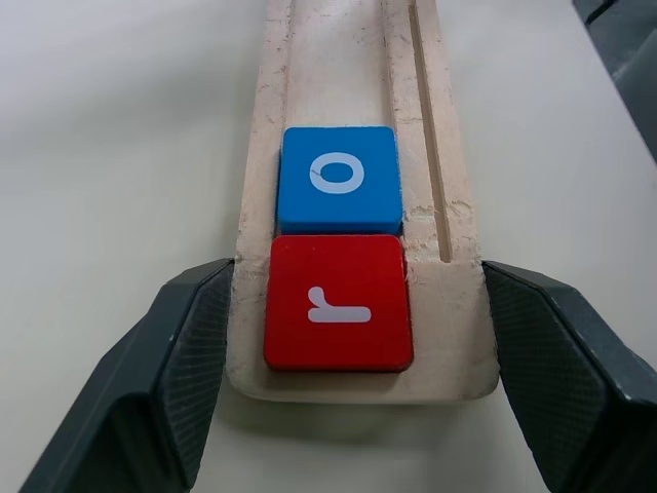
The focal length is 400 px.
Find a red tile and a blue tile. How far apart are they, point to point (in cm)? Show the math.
Red tile: pixel (354, 326), depth ≈ 8.7 cm
Blue tile: pixel (339, 184), depth ≈ 10.7 cm
Offset in the image plane ≈ 3.4 cm
Depth offset = 10.7 - 8.7 = 2.0 cm
Total distance = √(offset in the image plane² + depth offset²) = √(3.4² + 2.0²) = 3.9 cm
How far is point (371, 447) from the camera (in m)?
0.093
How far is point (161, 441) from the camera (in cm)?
6.1
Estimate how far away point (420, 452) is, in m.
0.092
